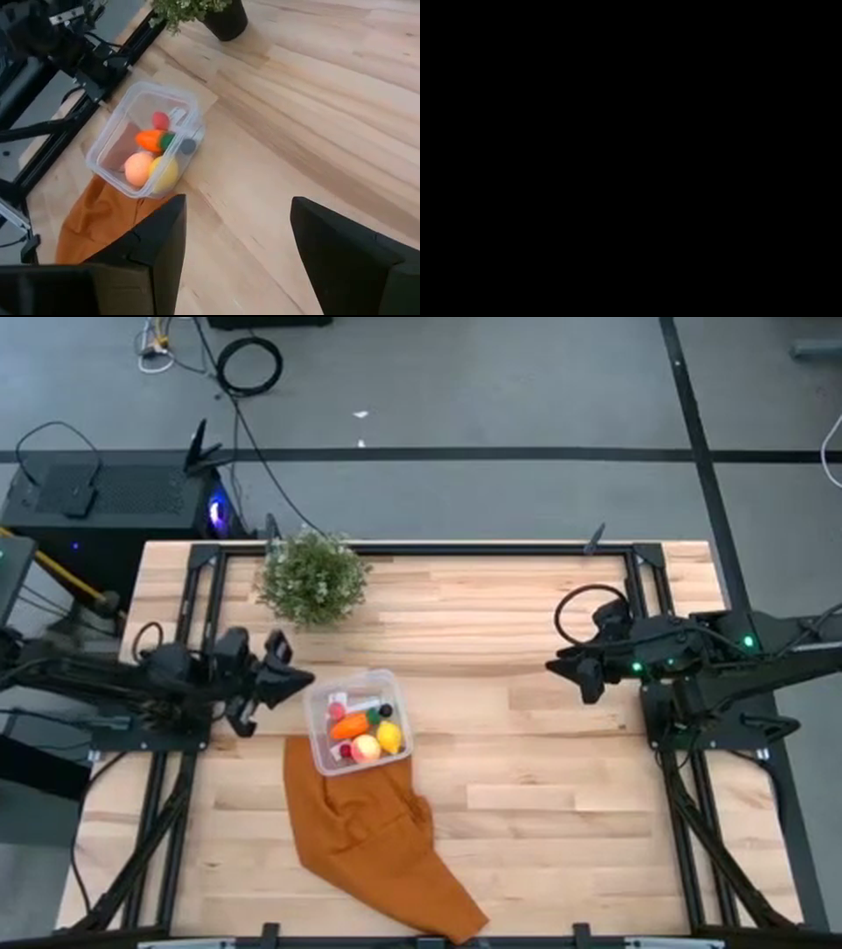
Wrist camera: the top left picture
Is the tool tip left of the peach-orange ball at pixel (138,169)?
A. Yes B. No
B. No

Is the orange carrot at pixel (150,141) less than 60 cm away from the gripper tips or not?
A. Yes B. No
A. Yes

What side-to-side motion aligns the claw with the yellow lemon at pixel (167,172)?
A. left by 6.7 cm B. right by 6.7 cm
A. left by 6.7 cm

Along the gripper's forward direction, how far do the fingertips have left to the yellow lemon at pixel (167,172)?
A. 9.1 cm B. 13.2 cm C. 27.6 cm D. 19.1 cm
C. 27.6 cm

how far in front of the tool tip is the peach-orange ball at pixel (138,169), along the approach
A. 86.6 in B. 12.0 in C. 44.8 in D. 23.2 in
B. 12.0 in

